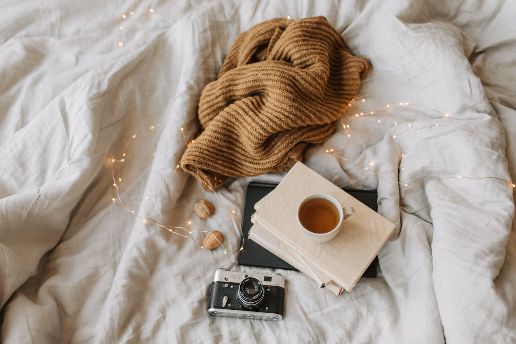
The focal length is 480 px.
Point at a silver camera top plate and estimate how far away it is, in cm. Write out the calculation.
Position in the image: (243, 275)
Edge pixels: (215, 275), (284, 280)
Apparent size = √((284 - 215)² + (280 - 275)²) = 69 px
Actual size ≈ 12.5 cm
Depth = focal length × actual size / apparent size = 480 × 12.5 / 69 = 87.0 cm
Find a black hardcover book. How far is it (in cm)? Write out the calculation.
Position in the image: (267, 257)
Edge pixels: (243, 234), (377, 211)
Apparent size = √((377 - 243)² + (234 - 211)²) = 136 px
Actual size ≈ 25.8 cm
Depth = focal length × actual size / apparent size = 480 × 25.8 / 136 = 91.1 cm
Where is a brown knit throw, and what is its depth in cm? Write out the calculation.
Position in the image: (272, 100)
Edge pixels: (196, 176), (338, 33)
Apparent size = √((338 - 196)² + (176 - 33)²) = 202 px
Actual size ≈ 39.9 cm
Depth = focal length × actual size / apparent size = 480 × 39.9 / 202 = 94.8 cm
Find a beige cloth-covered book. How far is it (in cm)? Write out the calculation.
Position in the image: (308, 253)
Edge pixels: (260, 200), (371, 260)
Apparent size = √((371 - 260)² + (260 - 200)²) = 126 px
Actual size ≈ 22.5 cm
Depth = focal length × actual size / apparent size = 480 × 22.5 / 126 = 85.7 cm
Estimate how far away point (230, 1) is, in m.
1.084
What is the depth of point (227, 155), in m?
0.953
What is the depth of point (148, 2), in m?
1.118
